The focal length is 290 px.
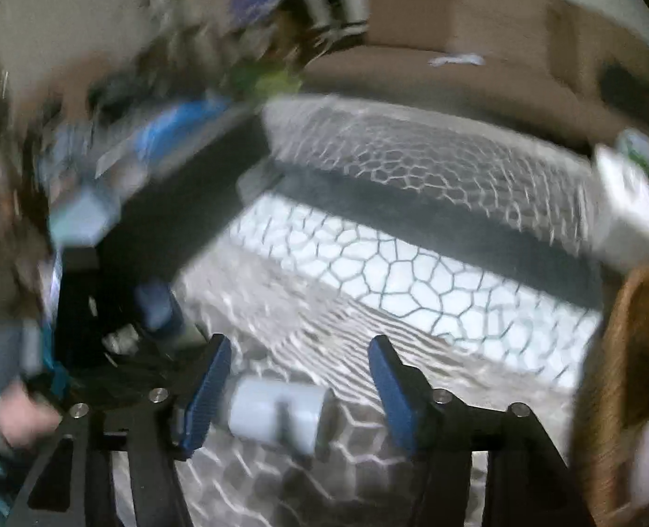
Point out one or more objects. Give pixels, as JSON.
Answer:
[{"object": "basket", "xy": [624, 351]}, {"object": "grey-white bottle", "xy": [280, 409]}]

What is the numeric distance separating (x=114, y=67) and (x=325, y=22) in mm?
1444

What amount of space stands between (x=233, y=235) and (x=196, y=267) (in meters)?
0.067

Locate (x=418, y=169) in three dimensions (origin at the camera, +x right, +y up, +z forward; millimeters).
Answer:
(146, 143, 411)

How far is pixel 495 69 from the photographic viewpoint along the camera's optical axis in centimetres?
79.1

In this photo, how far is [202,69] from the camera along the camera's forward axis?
1.364 meters

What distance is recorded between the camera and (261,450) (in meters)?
0.196

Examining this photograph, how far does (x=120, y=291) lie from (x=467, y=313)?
366mm

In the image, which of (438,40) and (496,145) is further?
(438,40)

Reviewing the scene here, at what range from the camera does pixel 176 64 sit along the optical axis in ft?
3.352

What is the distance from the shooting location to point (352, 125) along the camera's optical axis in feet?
1.784

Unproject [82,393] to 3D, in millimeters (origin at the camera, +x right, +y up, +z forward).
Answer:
(-163, -91, 129)

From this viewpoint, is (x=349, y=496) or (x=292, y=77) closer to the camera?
(x=349, y=496)

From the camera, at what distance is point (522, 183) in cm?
36.0

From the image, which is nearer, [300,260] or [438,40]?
[300,260]

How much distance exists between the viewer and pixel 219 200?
0.354 meters

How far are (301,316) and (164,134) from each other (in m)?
0.335

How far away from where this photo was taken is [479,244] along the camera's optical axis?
30.2 cm
